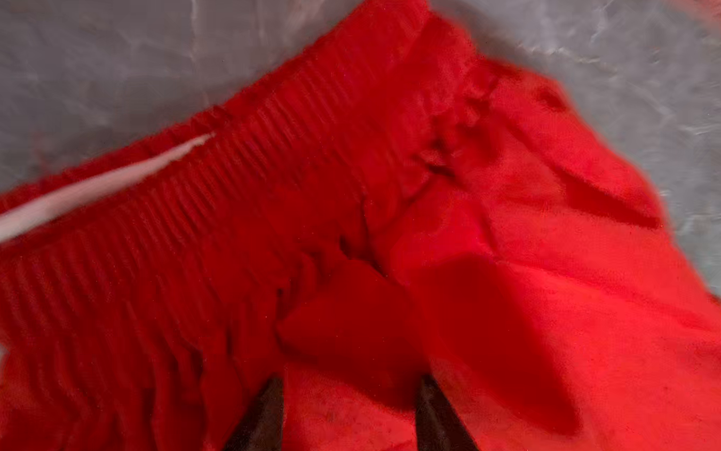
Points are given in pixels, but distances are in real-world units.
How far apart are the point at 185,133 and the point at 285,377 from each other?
0.273 feet

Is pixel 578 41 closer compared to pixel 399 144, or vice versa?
pixel 399 144

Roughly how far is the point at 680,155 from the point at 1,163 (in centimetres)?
30.6

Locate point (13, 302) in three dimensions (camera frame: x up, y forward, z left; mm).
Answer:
(-21, 104, 102)

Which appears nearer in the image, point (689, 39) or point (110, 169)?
point (110, 169)

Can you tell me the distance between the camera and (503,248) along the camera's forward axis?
14.4 centimetres

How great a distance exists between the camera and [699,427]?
176 millimetres

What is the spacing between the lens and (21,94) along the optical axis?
10.8cm

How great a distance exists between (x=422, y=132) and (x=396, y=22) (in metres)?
0.04

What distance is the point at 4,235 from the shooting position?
0.10m

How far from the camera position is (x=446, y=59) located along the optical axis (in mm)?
140

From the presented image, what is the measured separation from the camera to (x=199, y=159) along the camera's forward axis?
119 mm

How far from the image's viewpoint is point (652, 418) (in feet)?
0.56

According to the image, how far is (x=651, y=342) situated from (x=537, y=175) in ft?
0.30

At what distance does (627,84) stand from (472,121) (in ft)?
0.36

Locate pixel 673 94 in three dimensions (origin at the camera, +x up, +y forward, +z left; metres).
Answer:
(0.069, 0.200, -0.174)

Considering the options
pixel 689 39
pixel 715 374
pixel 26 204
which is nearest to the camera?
pixel 26 204

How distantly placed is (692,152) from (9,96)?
0.32 m

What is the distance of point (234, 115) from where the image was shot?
0.12m

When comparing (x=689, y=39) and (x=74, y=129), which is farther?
(x=689, y=39)

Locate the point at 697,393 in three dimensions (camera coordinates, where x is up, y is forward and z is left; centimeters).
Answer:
(-7.0, 17.5, -15.3)

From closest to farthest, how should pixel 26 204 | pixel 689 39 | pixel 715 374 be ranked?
pixel 26 204 < pixel 715 374 < pixel 689 39

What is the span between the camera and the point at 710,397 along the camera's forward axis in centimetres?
17.7
